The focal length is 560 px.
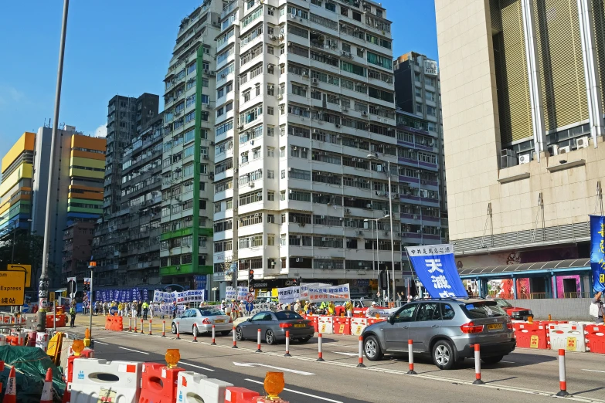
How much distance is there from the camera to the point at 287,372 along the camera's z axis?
44.3 feet

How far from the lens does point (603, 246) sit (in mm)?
24703

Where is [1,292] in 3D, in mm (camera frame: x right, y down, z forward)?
(-8658, 2615, 16266)

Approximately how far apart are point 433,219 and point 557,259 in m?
36.9

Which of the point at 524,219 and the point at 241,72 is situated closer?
the point at 524,219

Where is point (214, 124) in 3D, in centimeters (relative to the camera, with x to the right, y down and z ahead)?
(-1157, -1010, 7419)

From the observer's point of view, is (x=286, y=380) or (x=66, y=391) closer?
(x=66, y=391)

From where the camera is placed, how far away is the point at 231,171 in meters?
67.1

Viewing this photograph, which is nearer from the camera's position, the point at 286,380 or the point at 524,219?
the point at 286,380

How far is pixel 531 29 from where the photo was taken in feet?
144

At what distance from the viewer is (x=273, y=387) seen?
5602 mm

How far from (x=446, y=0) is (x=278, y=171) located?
80.7 ft

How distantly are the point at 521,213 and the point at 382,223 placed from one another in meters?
27.8

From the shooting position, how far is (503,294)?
41.9 metres

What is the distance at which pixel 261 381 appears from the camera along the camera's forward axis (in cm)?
1212

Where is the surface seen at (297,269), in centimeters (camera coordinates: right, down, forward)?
(-50, 727, 6069)

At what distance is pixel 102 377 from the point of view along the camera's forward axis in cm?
890

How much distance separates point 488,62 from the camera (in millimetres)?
47531

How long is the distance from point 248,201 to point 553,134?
32948 mm

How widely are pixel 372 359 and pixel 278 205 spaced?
155 ft

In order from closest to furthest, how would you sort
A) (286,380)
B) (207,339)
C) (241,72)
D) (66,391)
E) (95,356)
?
1. (66,391)
2. (286,380)
3. (95,356)
4. (207,339)
5. (241,72)

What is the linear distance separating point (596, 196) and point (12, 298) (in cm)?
3580

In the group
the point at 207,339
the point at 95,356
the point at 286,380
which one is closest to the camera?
the point at 286,380
